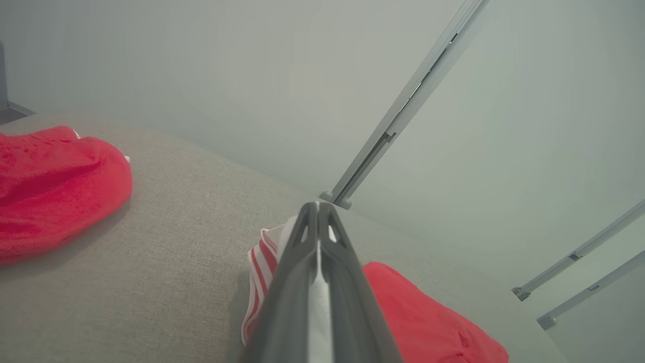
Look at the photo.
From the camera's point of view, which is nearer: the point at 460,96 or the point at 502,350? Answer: the point at 502,350
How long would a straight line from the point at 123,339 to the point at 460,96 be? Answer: approximately 0.816 m
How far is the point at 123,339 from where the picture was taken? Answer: approximately 0.167 m
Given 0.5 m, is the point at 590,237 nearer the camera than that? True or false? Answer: false
